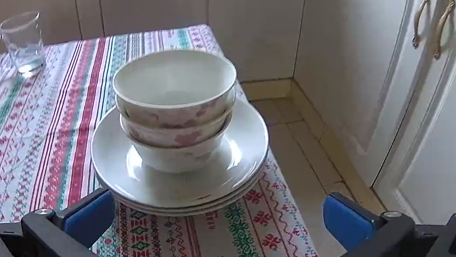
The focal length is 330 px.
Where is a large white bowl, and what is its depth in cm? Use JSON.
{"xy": [147, 134], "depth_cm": 26.7}
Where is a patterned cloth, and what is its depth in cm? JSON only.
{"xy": [29, 130], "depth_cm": 39.7}
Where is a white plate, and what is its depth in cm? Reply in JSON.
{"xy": [239, 156], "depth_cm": 33.0}
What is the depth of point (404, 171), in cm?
75.2
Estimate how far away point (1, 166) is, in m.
0.34
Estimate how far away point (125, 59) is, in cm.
55.5
